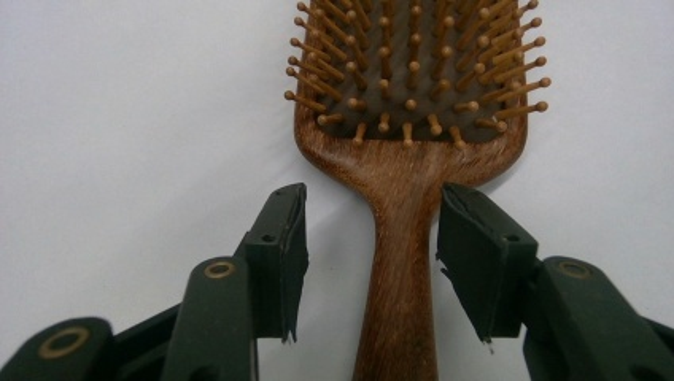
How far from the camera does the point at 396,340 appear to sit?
0.09 metres

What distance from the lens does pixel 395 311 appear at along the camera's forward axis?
8.8 centimetres

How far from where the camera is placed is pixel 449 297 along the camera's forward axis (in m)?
0.12

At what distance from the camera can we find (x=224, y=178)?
13.9 cm

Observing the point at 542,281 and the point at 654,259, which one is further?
the point at 654,259

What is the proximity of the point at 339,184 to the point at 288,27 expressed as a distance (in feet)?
0.27

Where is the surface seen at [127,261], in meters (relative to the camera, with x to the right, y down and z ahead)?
(-0.080, 0.027, 0.132)

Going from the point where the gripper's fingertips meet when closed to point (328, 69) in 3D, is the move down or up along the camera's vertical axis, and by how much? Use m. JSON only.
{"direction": "up", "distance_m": 0.043}

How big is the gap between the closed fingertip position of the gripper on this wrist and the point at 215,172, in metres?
0.07

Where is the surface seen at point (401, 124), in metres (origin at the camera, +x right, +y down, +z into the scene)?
(0.018, -0.019, 0.099)

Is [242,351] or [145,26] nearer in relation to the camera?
[242,351]

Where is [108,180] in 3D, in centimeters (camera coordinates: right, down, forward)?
(-9.6, -0.4, 14.4)

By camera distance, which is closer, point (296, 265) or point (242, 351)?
point (242, 351)

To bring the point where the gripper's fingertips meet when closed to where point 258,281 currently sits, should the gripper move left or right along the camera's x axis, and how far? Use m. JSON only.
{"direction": "left", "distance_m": 0.026}

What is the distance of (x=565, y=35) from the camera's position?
5.67 inches

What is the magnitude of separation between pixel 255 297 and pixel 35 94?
17.1 cm

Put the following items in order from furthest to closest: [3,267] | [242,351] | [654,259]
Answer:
[3,267] → [654,259] → [242,351]

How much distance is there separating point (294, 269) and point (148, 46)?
0.15m

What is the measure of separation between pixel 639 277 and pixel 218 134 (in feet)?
0.53

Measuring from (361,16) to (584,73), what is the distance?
3.89 inches

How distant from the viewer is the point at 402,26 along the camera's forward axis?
0.332ft

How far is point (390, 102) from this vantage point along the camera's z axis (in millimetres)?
98

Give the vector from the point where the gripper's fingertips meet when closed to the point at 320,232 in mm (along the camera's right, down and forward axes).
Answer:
(-16, 8, 14)

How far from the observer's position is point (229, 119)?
0.15 m

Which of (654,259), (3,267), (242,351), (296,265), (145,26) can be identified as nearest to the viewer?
(242,351)

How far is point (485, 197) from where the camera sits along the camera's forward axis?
8.6cm

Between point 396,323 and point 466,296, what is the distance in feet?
0.06
